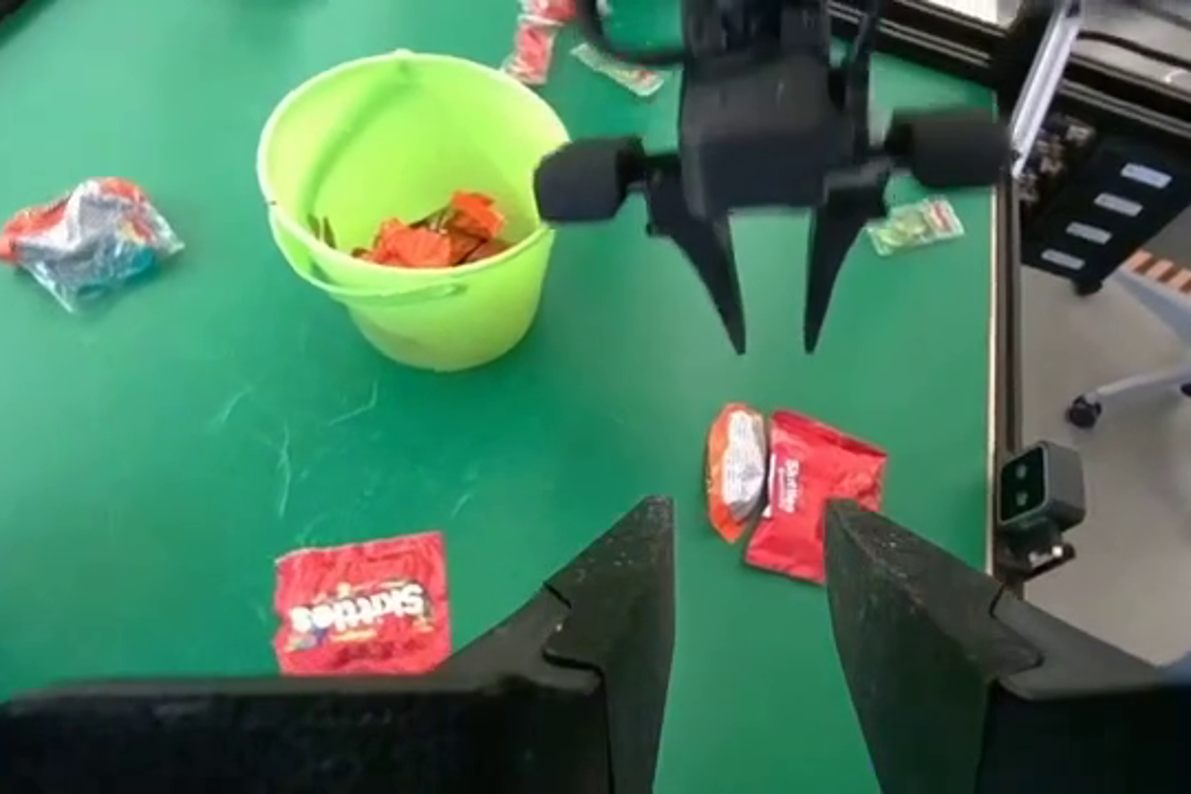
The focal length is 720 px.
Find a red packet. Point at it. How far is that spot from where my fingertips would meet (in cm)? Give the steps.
Where the fingertips would meet: at (754, 528), depth ≈ 11.0 cm
Red packet: at (825, 466), depth ≈ 42.0 cm
Ahead = object depth - fingertip depth = 42.0 - 11.0 = 31.0 cm
Right of the fingertips ≈ 7.1 cm
Down from the fingertips ≈ 1.8 cm
Total distance = sqrt(ahead^2 + right^2 + down^2) = sqrt(31.0^2 + 7.1^2 + 1.8^2) = 31.9 cm
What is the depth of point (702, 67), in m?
0.252
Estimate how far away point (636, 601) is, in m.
0.072
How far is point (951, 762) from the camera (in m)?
0.067
